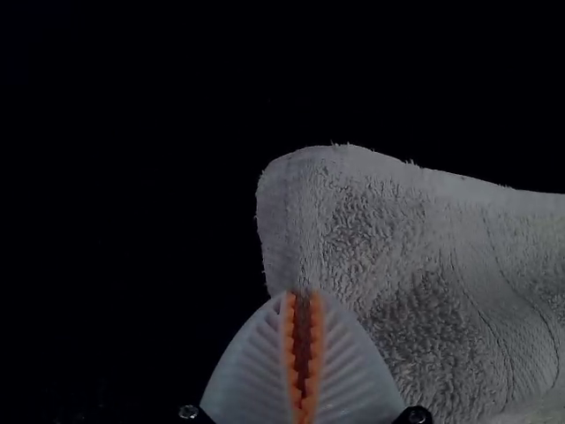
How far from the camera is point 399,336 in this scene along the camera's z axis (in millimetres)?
151

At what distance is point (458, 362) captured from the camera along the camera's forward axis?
149mm

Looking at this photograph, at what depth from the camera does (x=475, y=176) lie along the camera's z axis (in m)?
0.220

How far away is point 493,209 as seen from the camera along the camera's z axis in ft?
0.570

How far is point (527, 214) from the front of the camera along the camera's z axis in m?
0.175

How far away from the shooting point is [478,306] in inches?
6.21

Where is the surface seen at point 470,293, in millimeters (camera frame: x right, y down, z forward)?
(56, 25, 159)

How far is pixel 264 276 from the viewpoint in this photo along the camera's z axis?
0.607ft

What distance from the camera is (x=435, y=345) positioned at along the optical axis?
5.95 inches

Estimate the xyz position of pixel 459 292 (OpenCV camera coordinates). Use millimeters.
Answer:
(52, 25, 159)

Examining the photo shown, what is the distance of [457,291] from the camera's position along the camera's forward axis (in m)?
0.159

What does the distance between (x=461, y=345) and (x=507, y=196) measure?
0.205 ft

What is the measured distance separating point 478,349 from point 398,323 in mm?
31

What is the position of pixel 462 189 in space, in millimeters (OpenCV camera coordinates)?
(58, -12, 175)
